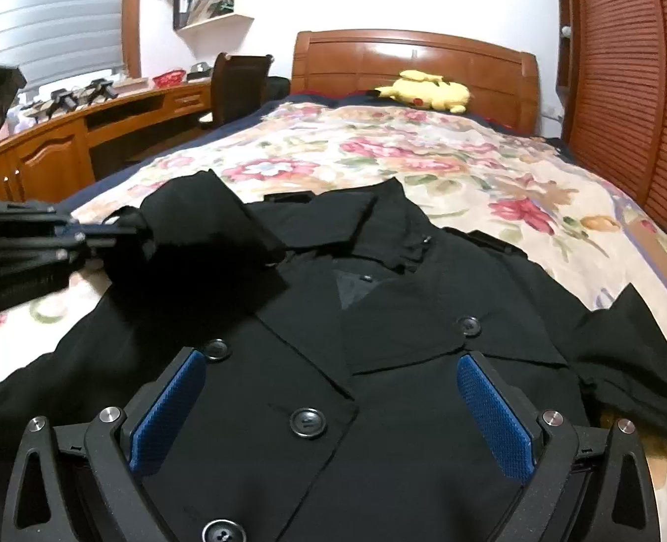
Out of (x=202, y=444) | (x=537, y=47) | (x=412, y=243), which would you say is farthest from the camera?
(x=537, y=47)

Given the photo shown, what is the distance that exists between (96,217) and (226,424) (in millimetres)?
533

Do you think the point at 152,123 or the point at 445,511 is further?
the point at 152,123

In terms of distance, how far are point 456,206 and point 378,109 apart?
1060 mm

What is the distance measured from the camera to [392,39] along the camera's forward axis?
1.368 metres

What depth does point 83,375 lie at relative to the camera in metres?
0.181

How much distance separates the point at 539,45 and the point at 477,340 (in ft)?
6.478

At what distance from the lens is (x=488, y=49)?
122.2cm

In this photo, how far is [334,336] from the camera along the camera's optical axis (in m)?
0.246

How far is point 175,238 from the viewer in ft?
0.666

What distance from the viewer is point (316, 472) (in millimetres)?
150

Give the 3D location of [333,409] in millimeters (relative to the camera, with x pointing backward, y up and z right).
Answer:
(-190, -93, 1)

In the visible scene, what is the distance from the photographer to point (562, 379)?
174mm

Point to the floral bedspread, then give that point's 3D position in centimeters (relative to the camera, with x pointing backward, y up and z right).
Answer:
(438,168), at (-67.9, 24.7, 25.5)

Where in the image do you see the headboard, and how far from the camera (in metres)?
(413, 58), 1.372 metres

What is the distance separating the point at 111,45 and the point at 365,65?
5.224 feet

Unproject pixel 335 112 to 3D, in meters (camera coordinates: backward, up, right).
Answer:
(-1.301, 0.743, 0.011)

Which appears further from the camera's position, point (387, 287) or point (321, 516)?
point (387, 287)

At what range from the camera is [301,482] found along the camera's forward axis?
143 mm
